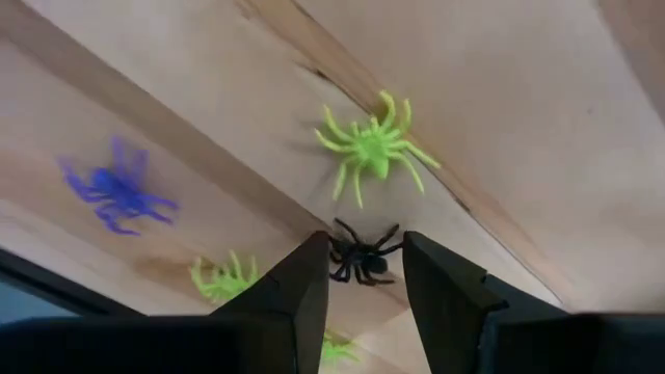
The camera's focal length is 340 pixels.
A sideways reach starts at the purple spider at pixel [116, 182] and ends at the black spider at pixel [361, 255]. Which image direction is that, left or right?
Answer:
Right.
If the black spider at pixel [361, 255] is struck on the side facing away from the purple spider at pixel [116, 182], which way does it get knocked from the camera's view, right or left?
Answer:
Left.
